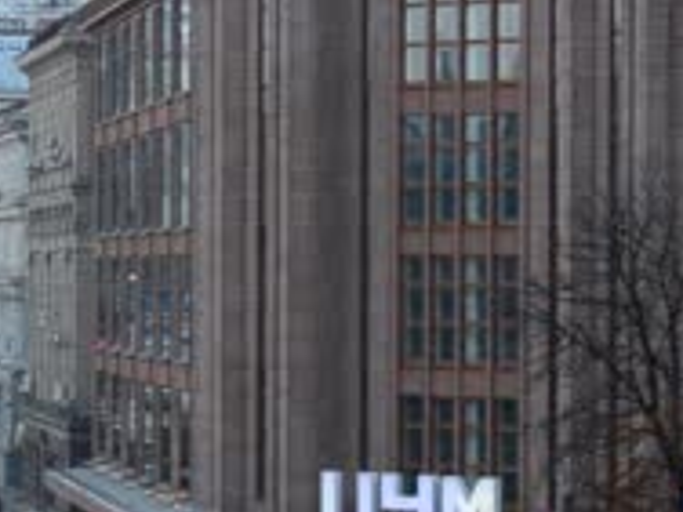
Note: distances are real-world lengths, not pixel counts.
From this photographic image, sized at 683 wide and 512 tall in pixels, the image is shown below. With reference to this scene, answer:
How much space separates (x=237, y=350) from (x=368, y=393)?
3.39 meters

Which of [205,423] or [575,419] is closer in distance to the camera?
[575,419]

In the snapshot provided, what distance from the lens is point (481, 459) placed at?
62.4 m

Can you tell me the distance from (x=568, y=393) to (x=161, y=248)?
15518mm

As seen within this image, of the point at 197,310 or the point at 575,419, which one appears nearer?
the point at 575,419

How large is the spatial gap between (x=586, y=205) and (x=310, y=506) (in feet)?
28.3

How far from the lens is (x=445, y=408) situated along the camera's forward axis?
207ft

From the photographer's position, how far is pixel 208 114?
6789 centimetres

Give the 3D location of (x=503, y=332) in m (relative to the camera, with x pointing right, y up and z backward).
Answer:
(3.08, -1.46, -62.01)

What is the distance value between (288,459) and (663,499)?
2078 cm

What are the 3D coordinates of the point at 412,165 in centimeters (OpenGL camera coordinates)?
(138, 177, -6348)

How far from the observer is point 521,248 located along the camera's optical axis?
62157mm

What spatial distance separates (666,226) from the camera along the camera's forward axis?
54.6m

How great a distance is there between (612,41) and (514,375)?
6608 mm

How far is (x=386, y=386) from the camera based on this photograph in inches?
2503

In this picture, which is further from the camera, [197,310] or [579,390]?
[197,310]

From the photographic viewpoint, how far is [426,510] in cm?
6151

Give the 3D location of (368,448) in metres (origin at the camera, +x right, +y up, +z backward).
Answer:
(0.54, -3.81, -64.02)

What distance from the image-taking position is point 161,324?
73251 mm

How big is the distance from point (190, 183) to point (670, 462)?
111 ft

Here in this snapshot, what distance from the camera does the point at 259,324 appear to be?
65.6 m
